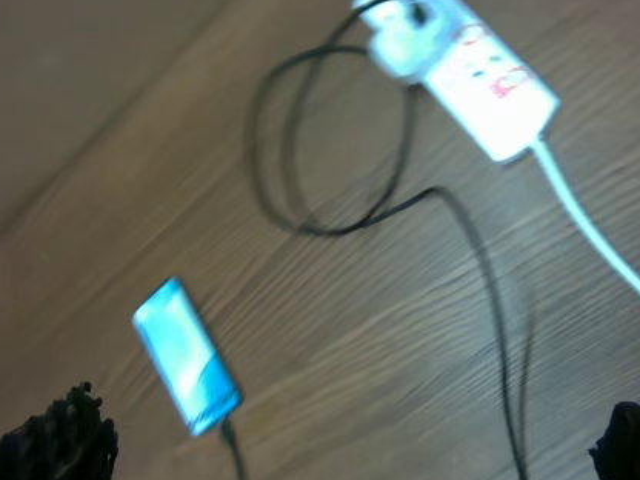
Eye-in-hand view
1. If you measured the phone with a tape, what would you get along its longest side? Answer in inches. A rough figure will do. Say it as you would aloud.
six inches
